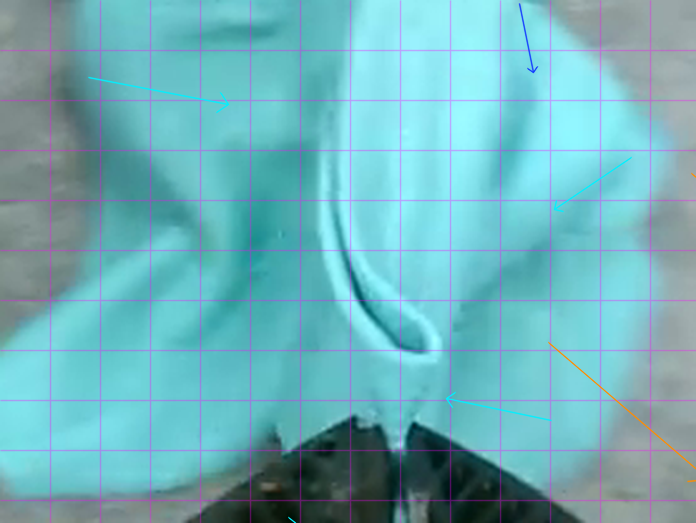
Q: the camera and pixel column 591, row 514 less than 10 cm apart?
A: nope
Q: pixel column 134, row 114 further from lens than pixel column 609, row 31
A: nope
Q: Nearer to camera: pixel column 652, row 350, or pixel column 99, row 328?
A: pixel column 99, row 328
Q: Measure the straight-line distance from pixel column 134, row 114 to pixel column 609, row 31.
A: approx. 10.9 cm
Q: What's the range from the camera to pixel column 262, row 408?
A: approx. 22.8 cm
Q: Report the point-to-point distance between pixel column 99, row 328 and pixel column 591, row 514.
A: approx. 13.2 cm
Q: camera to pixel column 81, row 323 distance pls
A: approx. 22.5 cm
